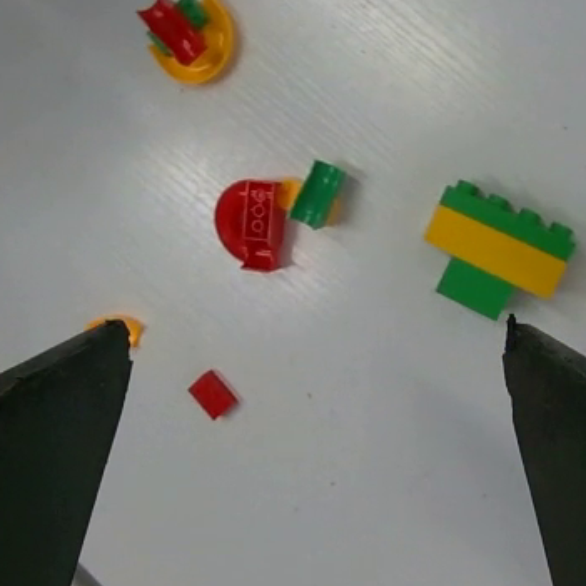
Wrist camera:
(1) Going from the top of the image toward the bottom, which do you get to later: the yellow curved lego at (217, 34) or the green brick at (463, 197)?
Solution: the green brick
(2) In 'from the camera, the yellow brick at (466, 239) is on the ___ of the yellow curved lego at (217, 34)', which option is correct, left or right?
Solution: right
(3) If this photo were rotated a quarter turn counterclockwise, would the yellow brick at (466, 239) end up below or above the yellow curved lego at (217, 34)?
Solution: above
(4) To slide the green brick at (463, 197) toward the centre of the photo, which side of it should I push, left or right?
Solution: right
